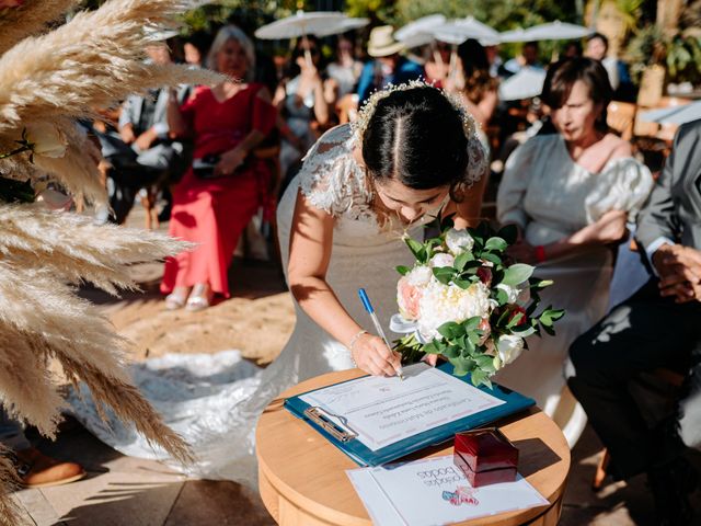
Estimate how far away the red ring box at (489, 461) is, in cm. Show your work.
Edges: (453, 454), (518, 454)
Real span ~ 14.3 cm
Span in the image = 518 - 453 = 65 px
Focal length ~ 650 px
Distance = focal length * real span / span in the image = 650 * 14.3 / 65 = 143.0 cm
